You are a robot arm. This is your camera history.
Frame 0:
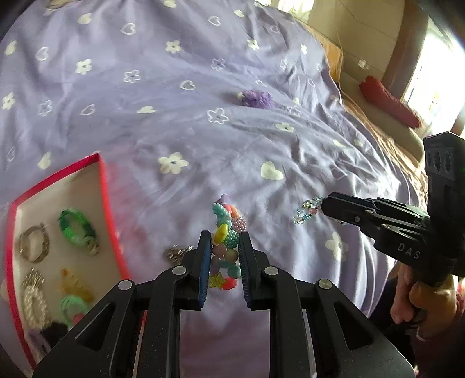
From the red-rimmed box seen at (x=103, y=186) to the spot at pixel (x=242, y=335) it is 22 cm.
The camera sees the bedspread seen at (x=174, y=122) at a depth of 29 cm.
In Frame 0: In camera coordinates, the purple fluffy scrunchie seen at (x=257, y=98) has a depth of 37 cm.
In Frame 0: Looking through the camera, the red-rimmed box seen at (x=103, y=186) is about 18 cm away.
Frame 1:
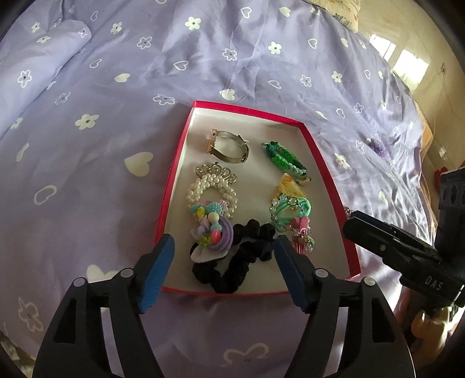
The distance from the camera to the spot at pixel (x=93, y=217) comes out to 14 cm.
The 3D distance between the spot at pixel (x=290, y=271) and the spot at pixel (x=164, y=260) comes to 7 cm.
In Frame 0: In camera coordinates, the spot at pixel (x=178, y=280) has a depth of 7 cm.
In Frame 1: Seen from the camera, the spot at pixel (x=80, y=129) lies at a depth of 20 cm.
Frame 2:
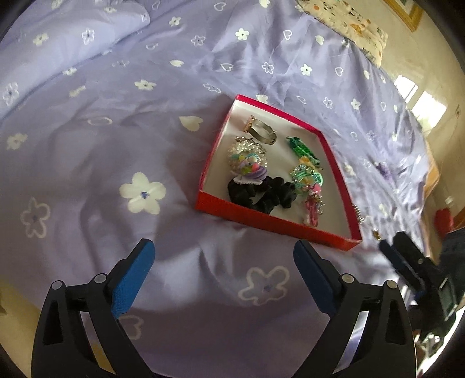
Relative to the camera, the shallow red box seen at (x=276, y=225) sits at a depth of 16 cm.
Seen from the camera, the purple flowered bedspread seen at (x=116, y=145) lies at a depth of 17 cm.
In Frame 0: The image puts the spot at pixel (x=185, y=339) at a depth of 12 cm.
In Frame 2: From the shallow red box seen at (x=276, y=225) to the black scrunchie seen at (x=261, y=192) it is 4 cm.
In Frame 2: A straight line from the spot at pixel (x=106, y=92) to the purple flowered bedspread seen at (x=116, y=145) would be 16 cm long.
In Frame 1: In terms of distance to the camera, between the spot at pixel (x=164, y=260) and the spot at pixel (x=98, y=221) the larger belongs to the spot at pixel (x=98, y=221).
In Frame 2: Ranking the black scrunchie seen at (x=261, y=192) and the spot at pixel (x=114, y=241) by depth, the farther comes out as the black scrunchie seen at (x=261, y=192).
